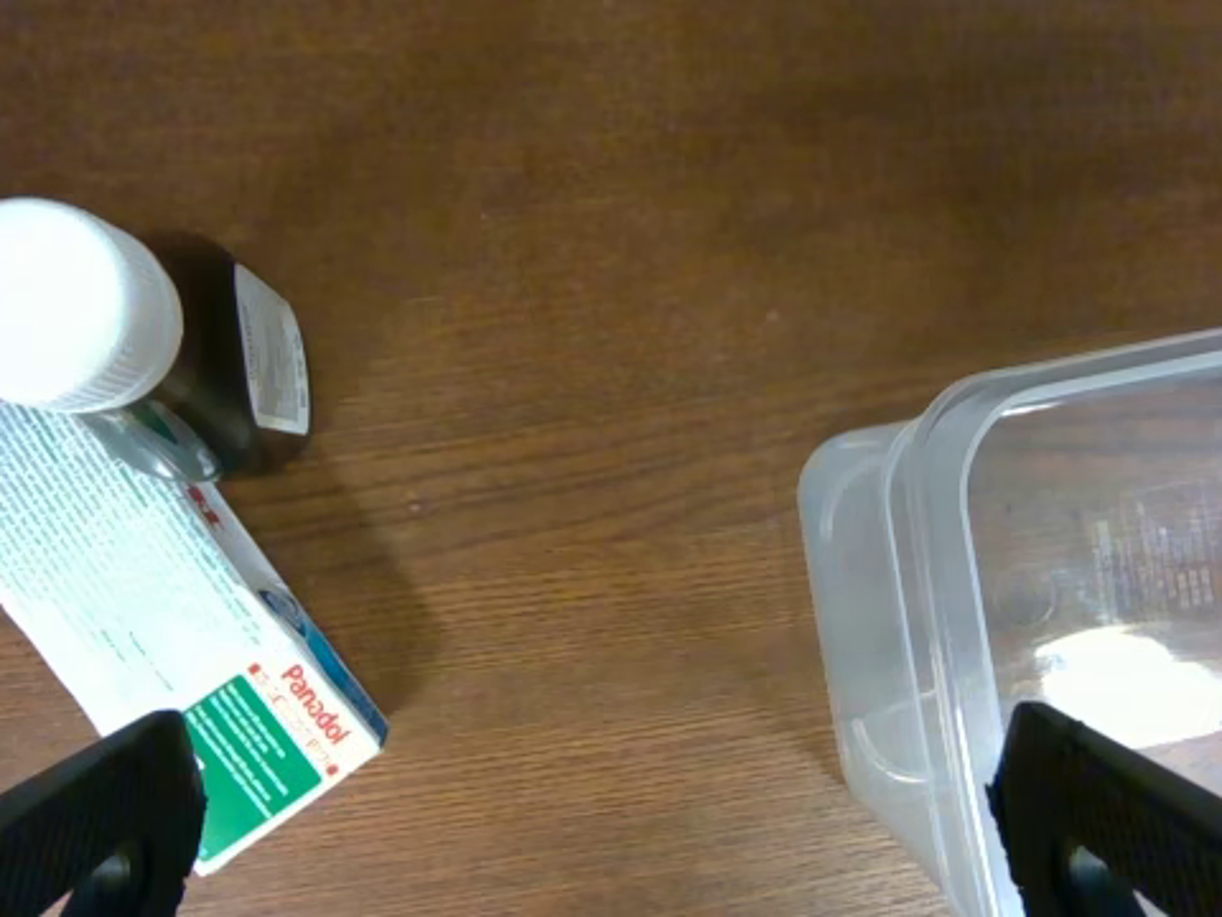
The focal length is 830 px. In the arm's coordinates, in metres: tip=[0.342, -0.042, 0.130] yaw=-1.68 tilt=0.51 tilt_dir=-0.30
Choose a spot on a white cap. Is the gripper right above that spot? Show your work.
White cap: pixel (52, 319)
Where the gripper would land: (550, 599)
Offset right in the image ≈ -0.076 m
Offset up in the image ≈ 0.055 m
Image right, in the arm's axes = (cos(yaw), sin(yaw)) = (cos(-1.68), sin(-1.68)) = (-0.109, -0.994)
Image up, in the arm's axes = (-sin(yaw), cos(yaw)) = (0.994, -0.109)
Move = offset right · image right + offset up · image up = -0.076 · (-0.109, -0.994) + 0.055 · (0.994, -0.109) = (0.063, 0.070) m
Goal = tip + move = (0.342, -0.042) + (0.063, 0.070) = (0.405, 0.028) m
Distance to move = √(0.063² + 0.070²) = 0.094 m
Lined up (within 0.02 m)? 0.094 ≥ 0.02, so no
